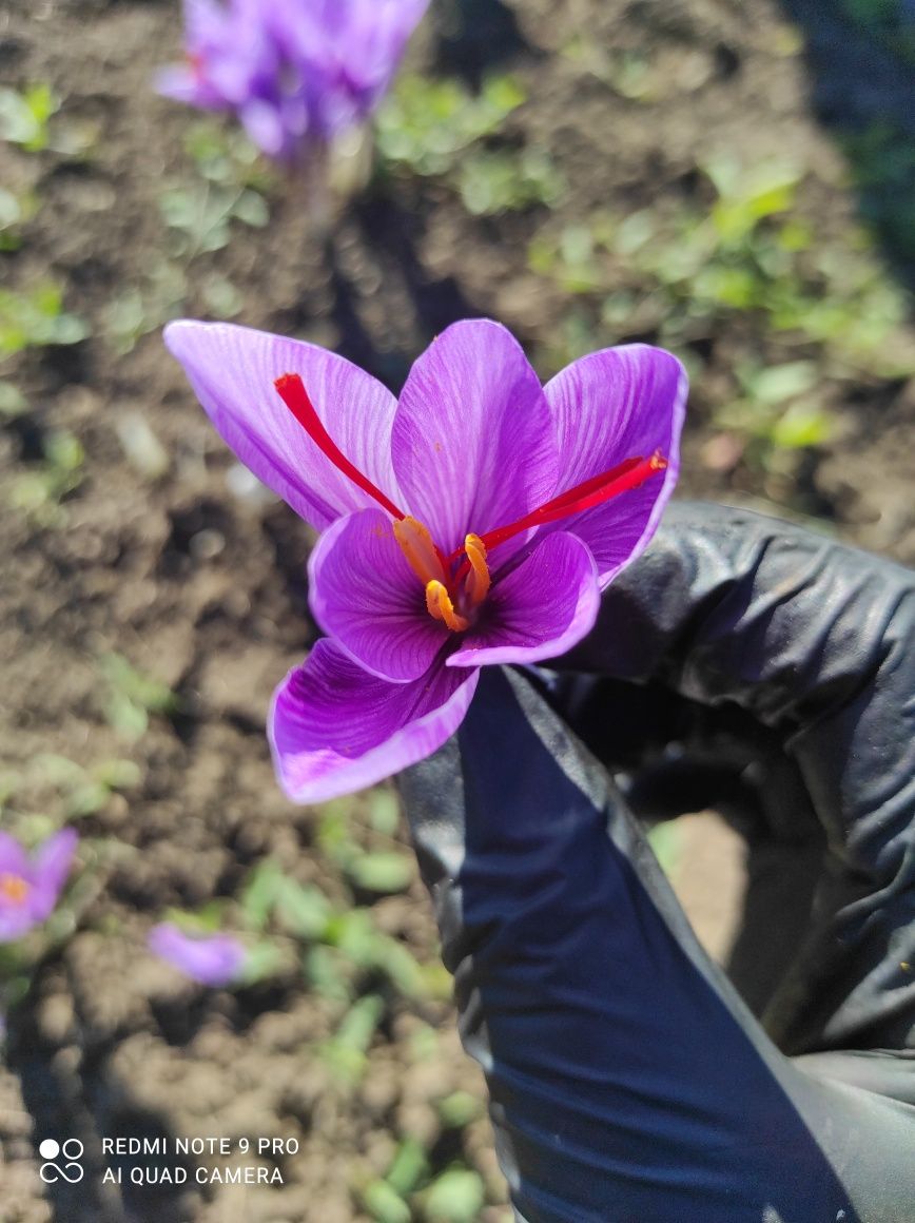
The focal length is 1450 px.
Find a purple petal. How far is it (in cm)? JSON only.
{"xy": [612, 434], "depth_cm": 15.3}
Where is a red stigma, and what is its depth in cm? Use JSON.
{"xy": [578, 498], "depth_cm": 15.2}
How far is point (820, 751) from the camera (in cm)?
19.6
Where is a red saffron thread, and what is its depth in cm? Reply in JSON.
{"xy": [325, 440], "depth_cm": 14.9}
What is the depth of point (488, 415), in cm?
15.6
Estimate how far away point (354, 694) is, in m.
0.156
